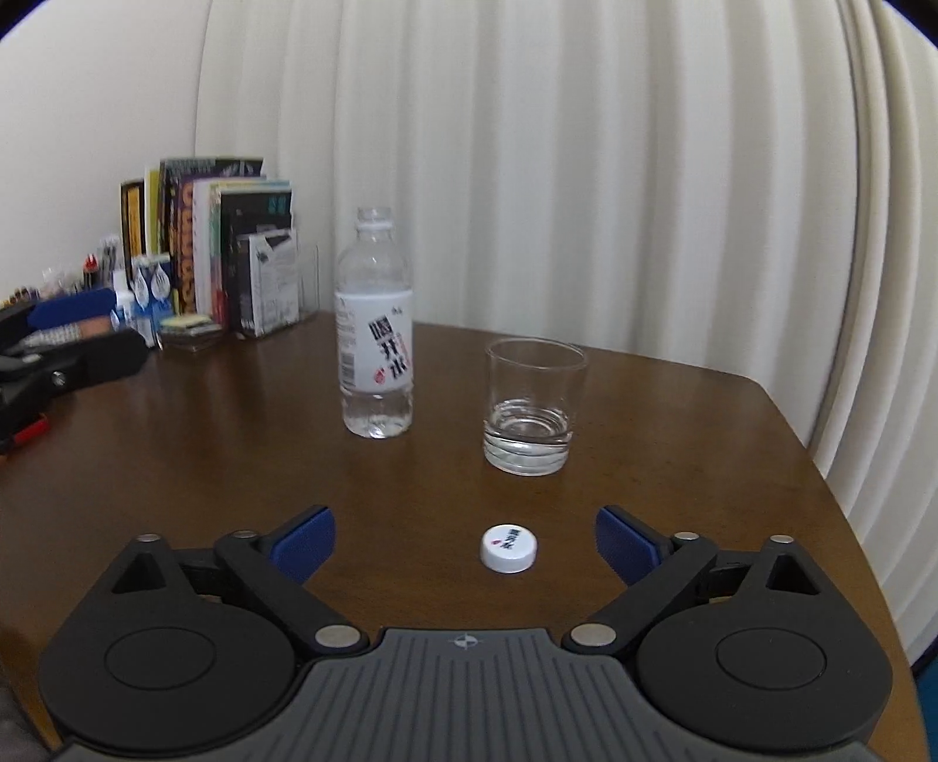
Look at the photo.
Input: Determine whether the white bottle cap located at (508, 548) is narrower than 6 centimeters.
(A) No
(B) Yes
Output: (B)
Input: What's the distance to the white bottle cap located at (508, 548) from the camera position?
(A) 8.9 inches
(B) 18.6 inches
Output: (A)
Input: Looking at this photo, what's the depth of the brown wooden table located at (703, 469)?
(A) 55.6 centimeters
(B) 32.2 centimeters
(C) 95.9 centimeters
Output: (B)
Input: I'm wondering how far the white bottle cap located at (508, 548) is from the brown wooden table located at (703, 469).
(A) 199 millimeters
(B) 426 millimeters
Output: (A)
